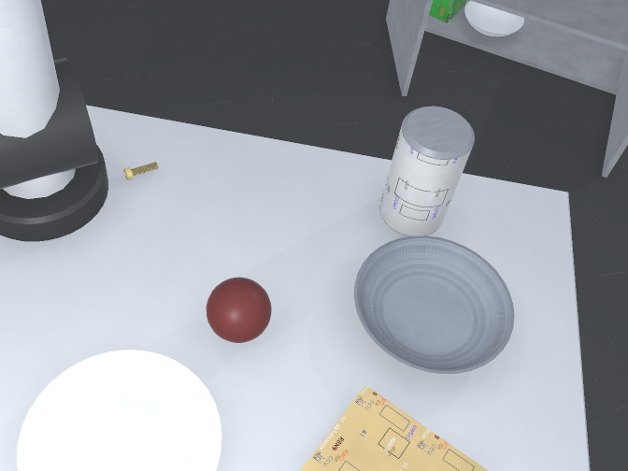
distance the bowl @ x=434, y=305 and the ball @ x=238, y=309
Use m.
About 0.192 metres.
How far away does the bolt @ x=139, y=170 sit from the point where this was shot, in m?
Its depth is about 0.737 metres.
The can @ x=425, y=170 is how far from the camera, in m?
0.651 metres or so.
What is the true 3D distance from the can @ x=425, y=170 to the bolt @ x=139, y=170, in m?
Around 0.291 metres, point to point.
